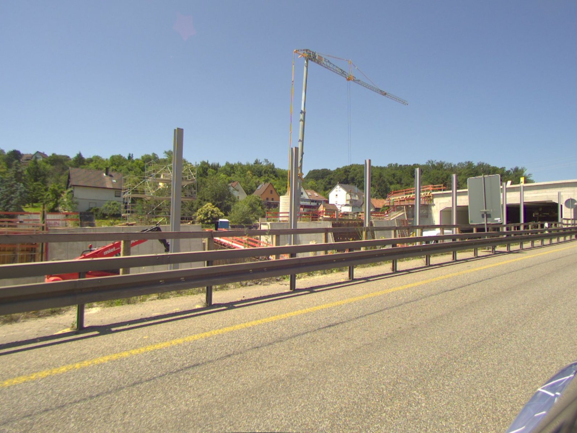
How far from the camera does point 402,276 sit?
362 inches

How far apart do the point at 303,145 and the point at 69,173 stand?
172 feet

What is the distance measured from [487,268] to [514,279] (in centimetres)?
186

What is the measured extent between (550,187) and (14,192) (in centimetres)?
7137

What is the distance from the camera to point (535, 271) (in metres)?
10.4

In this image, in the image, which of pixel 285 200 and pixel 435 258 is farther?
pixel 285 200

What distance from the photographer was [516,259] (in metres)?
13.1

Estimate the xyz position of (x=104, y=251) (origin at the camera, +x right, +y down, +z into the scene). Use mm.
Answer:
(-9455, 1722, 17781)

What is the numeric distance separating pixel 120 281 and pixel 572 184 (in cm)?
5519

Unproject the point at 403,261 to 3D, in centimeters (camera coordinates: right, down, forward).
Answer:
(371, 142, 1199)

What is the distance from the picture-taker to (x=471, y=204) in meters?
16.7

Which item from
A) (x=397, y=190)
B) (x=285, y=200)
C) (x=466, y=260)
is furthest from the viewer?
(x=397, y=190)

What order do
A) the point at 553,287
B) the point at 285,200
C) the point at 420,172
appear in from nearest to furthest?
the point at 553,287, the point at 420,172, the point at 285,200

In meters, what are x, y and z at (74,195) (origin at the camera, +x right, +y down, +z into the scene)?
(-45.32, -4.29, 72.57)

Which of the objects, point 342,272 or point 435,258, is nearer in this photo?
point 342,272

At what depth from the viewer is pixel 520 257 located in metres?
13.5

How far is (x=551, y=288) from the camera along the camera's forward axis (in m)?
7.80

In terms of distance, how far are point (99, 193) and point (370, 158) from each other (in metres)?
73.8

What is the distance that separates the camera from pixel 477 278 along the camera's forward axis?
896 cm

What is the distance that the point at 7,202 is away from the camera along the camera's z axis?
46.6 meters

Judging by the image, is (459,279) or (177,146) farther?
(177,146)

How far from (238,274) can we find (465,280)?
2789cm

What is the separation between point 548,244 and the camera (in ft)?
67.6
